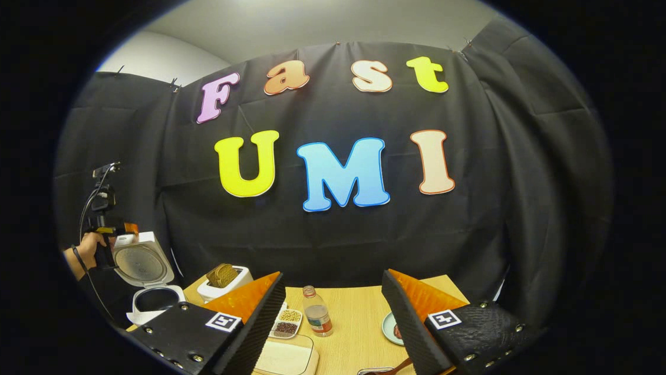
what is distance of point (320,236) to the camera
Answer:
77.9 centimeters
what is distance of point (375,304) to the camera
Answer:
52.6 centimeters
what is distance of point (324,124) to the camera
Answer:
78.5 centimeters
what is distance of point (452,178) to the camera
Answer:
72.0 centimeters
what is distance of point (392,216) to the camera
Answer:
75.1 centimeters
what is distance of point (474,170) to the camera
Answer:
69.7 centimeters
